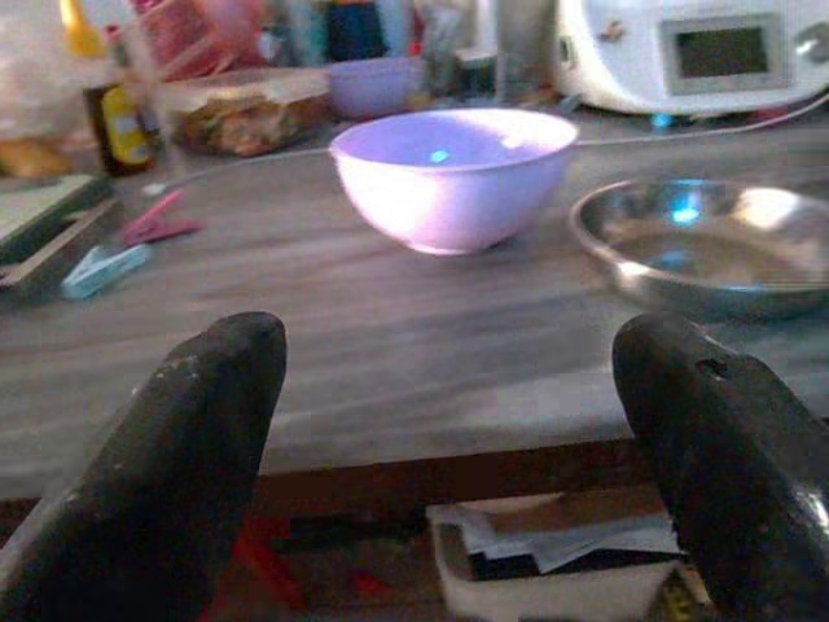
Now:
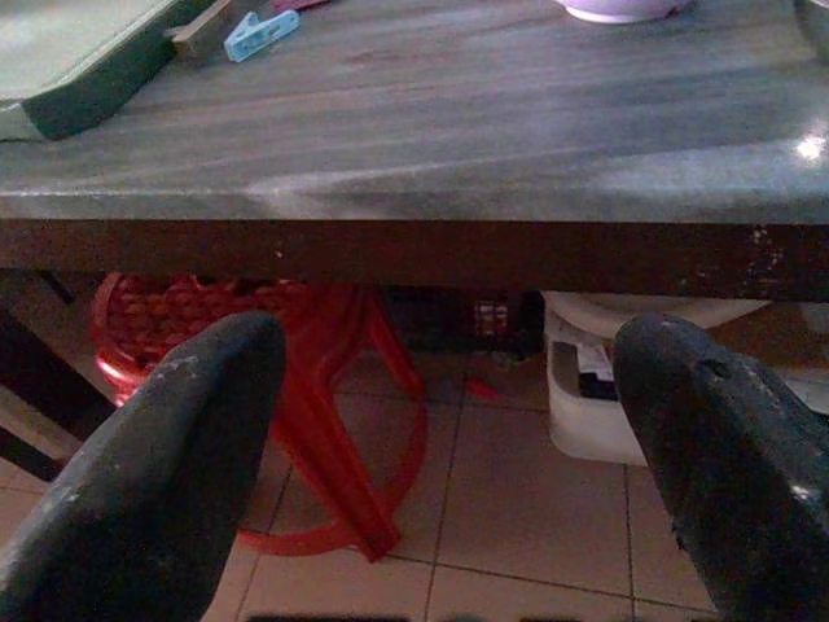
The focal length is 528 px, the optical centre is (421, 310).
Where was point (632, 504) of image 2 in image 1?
out of view
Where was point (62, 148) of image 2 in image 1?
out of view
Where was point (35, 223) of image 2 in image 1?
out of view
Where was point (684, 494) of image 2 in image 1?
on the gripper
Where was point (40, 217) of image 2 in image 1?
out of view
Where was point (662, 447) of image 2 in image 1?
on the gripper
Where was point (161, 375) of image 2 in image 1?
on the gripper
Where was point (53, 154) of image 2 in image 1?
out of view
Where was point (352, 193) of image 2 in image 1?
hidden
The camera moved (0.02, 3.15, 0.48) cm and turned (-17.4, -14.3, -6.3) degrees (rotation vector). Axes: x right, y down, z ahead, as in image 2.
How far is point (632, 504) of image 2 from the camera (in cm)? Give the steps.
Same point in image 1: out of view, so can't triangulate
Depth ≈ 77.9 cm
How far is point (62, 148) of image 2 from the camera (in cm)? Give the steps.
Same point in image 1: out of view, so can't triangulate
Depth ≈ 27.7 cm
